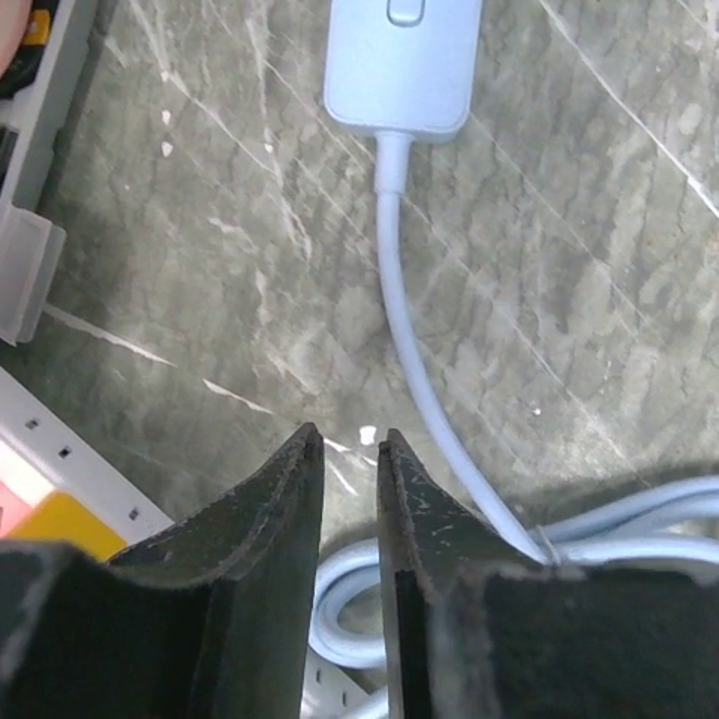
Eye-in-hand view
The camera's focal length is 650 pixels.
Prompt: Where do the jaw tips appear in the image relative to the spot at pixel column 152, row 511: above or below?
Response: Above

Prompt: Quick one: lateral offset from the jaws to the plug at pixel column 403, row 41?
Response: 1.3 cm right

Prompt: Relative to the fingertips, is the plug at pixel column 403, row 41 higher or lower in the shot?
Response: Higher

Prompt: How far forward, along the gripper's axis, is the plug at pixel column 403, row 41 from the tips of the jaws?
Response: Around 11.1 cm

